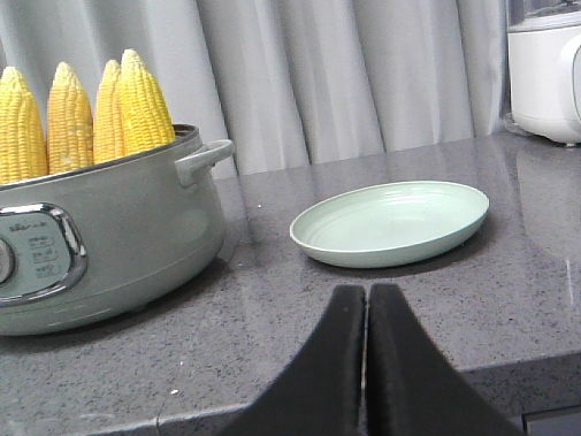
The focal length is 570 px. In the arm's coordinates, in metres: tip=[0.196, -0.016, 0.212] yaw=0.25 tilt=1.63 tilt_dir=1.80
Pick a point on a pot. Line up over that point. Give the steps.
Pot: pixel (100, 237)
Spot straight below the gripper: below the picture
Error right in the picture ≈ -0.221 m
Error up in the picture ≈ 0.314 m
Picture right, in the arm's axes = (cos(yaw), sin(yaw)) = (cos(0.25), sin(0.25)) = (0.969, 0.247)
Picture up, in the arm's axes = (-sin(yaw), cos(yaw)) = (-0.247, 0.969)
Move = error right * picture right + error up * picture up = -0.221 * (0.969, 0.247) + 0.314 * (-0.247, 0.969) = (-0.292, 0.250) m
Goal = tip + move = (0.196, -0.016) + (-0.292, 0.250) = (-0.096, 0.234) m
Distance to move = sqrt((-0.292)^2 + 0.250^2) = 0.384 m
Already lined up (within 0.02 m)? 0.384 >= 0.02, so no
